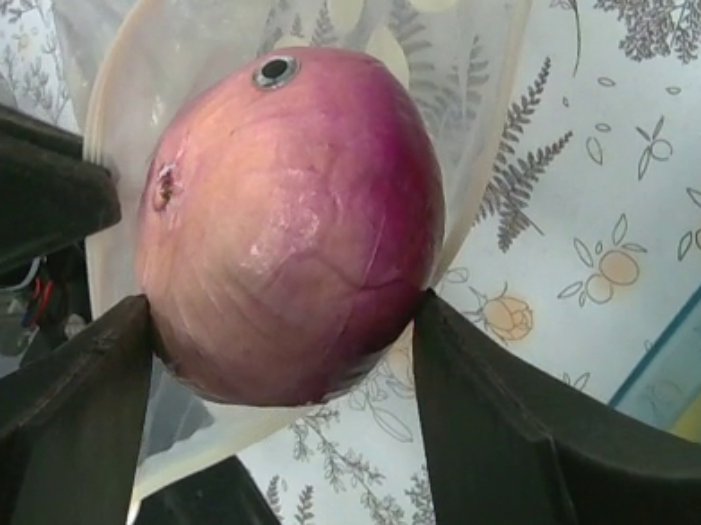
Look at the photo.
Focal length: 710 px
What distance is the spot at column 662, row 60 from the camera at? 235 millimetres
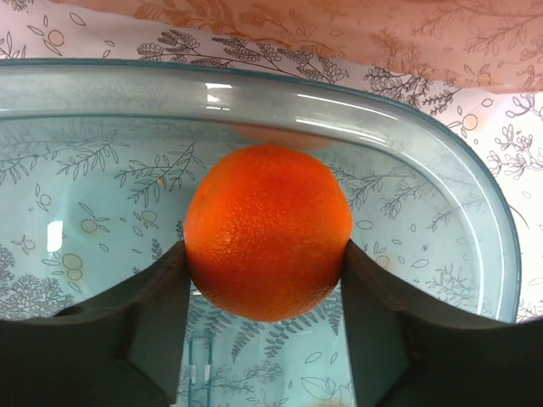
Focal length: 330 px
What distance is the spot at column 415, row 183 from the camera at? 191 millimetres
